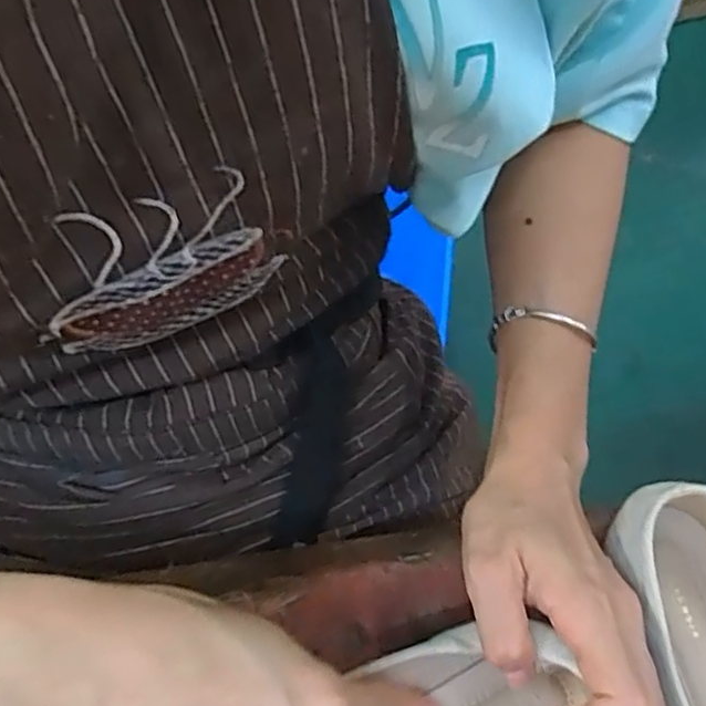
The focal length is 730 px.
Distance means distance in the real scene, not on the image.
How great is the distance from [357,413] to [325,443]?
0.025 meters

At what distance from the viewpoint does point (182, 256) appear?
242 millimetres

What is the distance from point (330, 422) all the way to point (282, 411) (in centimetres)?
2.6

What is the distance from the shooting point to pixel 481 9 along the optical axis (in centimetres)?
24.7

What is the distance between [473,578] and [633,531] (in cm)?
7.6

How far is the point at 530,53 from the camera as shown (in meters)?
0.271

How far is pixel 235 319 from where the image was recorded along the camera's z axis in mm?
325

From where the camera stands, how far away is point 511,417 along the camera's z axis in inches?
12.67

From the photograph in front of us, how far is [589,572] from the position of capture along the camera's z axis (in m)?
0.266

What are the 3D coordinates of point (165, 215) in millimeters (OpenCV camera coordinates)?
(-52, -37, 228)

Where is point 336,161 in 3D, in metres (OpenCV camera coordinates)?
(-0.003, -0.057, 0.243)

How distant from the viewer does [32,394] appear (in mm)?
311

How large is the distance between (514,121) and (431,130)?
2.9 centimetres

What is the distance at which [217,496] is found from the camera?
0.360 metres

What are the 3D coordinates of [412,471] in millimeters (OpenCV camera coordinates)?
(37, 72, 416)

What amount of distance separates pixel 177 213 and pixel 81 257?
3.0 cm

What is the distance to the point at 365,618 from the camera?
0.323m
